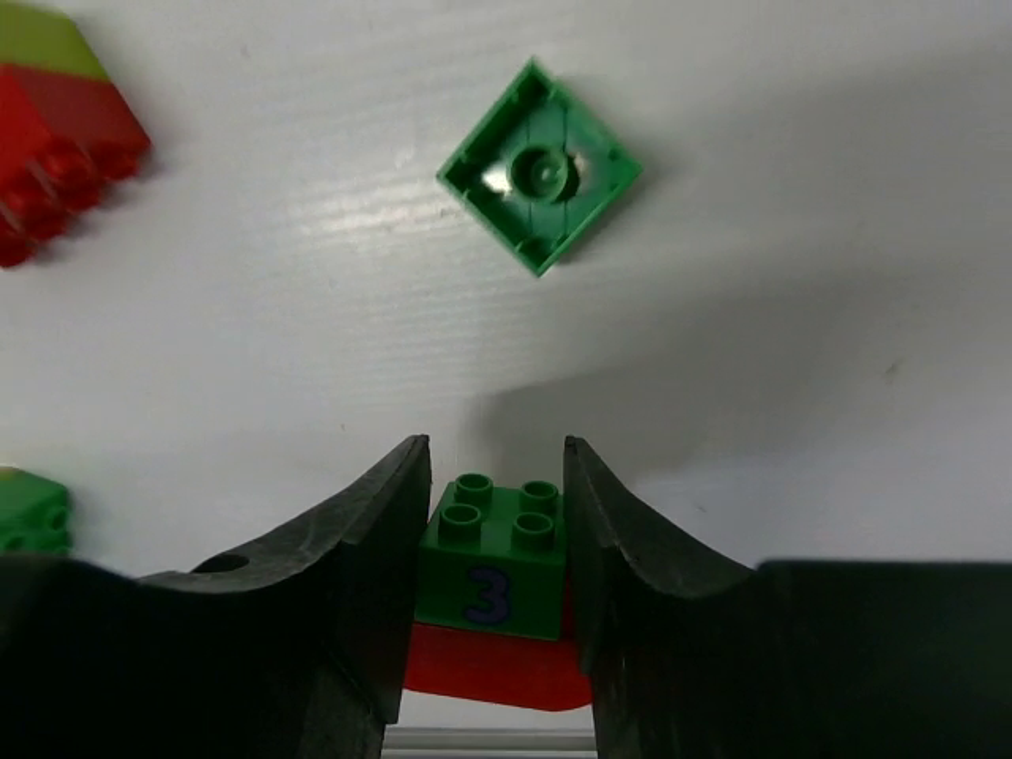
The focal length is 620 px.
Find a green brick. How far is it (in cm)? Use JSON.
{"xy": [494, 544], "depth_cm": 12.8}
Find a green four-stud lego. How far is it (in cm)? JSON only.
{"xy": [33, 502], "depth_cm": 19.9}
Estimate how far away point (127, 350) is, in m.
0.189
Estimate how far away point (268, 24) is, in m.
0.154
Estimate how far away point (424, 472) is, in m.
0.137
